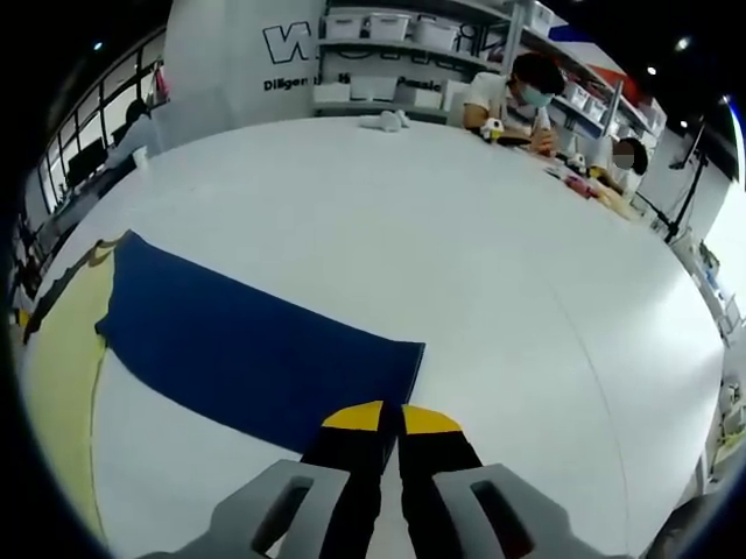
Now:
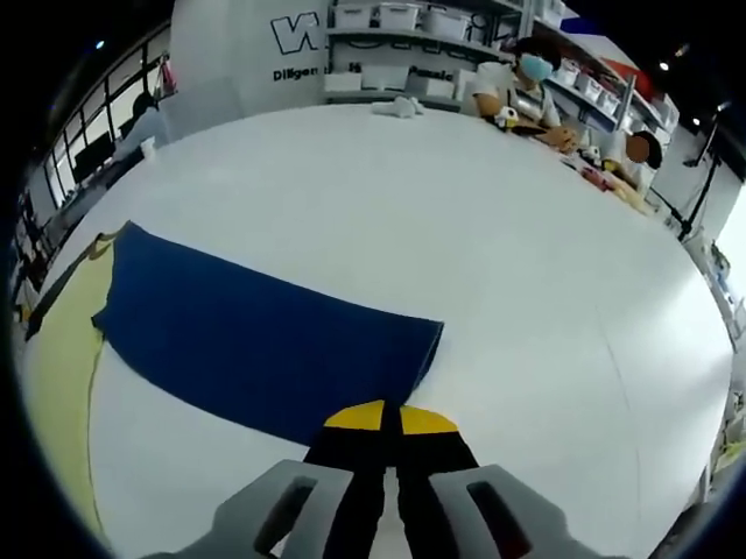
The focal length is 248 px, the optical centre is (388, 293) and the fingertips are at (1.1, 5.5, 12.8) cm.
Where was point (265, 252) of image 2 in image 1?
[256, 266]
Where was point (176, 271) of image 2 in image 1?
[173, 283]
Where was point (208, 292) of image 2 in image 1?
[204, 305]
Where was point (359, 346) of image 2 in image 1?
[346, 360]
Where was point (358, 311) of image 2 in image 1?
[344, 327]
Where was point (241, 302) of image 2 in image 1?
[236, 314]
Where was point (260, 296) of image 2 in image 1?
[253, 309]
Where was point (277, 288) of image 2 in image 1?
[269, 303]
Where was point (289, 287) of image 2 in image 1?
[280, 302]
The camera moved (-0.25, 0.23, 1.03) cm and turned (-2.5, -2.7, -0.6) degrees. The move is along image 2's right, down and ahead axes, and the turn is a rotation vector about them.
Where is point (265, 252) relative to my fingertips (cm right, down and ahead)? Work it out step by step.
Same point in image 1: (256, 266)
Lens distortion: too large to triangulate
Depth ≈ 18.8 cm
Right of the camera ≈ -10.4 cm
Down from the camera ≈ -3.5 cm
Offset = (right, down, depth) - fingertips = (-10.4, -3.5, 18.8) - (1.1, 5.5, 12.8) = (-11.5, -9.0, 6.0) cm
Would closing now pinch that exact spot? no
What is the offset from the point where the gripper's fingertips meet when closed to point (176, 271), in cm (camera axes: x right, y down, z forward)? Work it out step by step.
Same point in image 1: (173, 283)
Lens distortion: too large to triangulate
Depth ≈ 14.5 cm
Right of the camera ≈ -17.2 cm
Down from the camera ≈ -1.7 cm
Offset = (right, down, depth) - fingertips = (-17.2, -1.7, 14.5) - (1.1, 5.5, 12.8) = (-18.3, -7.2, 1.7) cm
Would closing now pinch that exact spot? no
